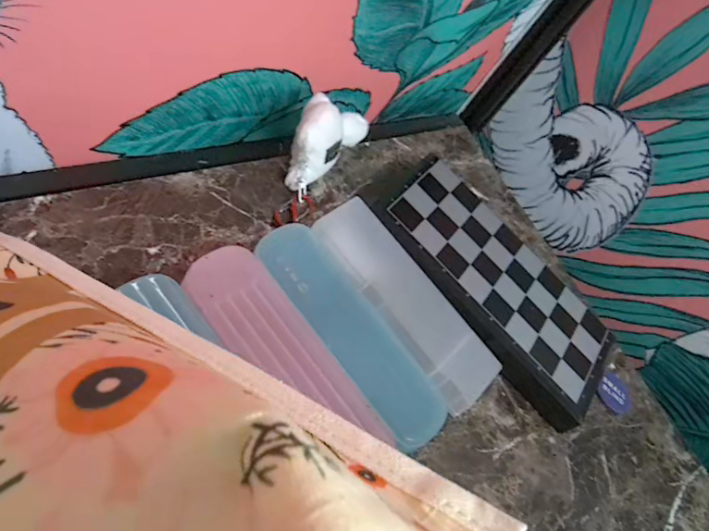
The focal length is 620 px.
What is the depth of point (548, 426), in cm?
61.9
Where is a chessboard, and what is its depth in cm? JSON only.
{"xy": [516, 300], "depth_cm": 64.2}
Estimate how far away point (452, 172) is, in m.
0.70
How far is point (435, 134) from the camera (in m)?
0.77
